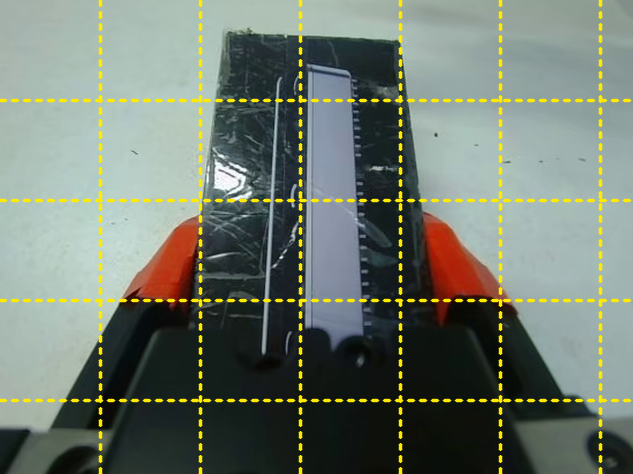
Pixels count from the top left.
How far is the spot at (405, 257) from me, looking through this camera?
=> Roughly 9.8 centimeters from the viewpoint.
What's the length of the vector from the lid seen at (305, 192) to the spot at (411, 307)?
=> Around 4.5 centimeters.
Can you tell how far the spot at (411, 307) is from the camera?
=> About 9.2 centimeters.
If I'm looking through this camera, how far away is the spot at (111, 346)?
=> It's about 6.9 centimeters away.
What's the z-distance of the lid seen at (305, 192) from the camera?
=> Estimated at 10.6 centimeters.
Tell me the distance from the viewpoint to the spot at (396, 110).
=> Roughly 12.0 centimeters.
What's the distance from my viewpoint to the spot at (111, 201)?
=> It's about 11.9 centimeters away.
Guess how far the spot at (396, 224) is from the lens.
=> It's 10.3 centimeters away.
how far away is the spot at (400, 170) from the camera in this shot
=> 11.1 centimeters, roughly.
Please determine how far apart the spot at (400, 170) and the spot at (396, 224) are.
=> Best guess: 1.9 centimeters.
